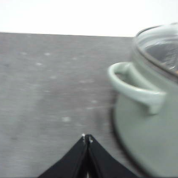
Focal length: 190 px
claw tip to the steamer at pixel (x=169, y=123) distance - 9.4 cm
